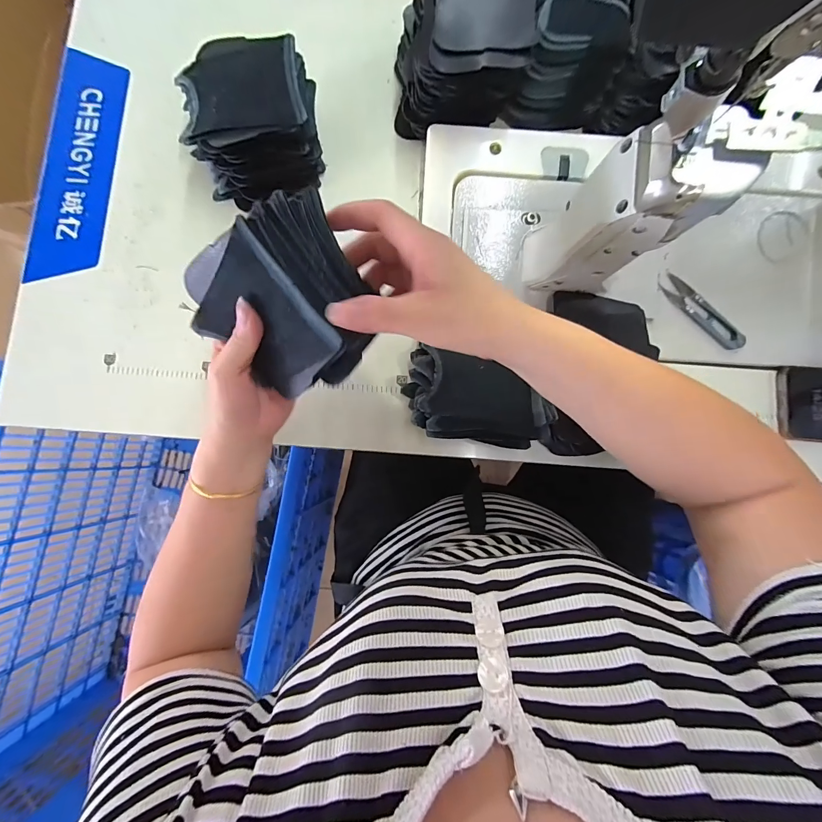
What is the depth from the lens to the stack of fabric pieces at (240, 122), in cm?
37.3
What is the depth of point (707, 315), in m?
0.377
